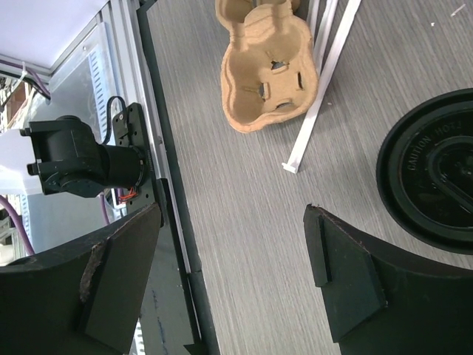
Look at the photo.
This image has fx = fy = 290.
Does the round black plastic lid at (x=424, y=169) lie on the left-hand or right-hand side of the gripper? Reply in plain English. Going by the photo, right.
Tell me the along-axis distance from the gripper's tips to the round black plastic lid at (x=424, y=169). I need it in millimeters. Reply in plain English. Something like 20 millimeters.
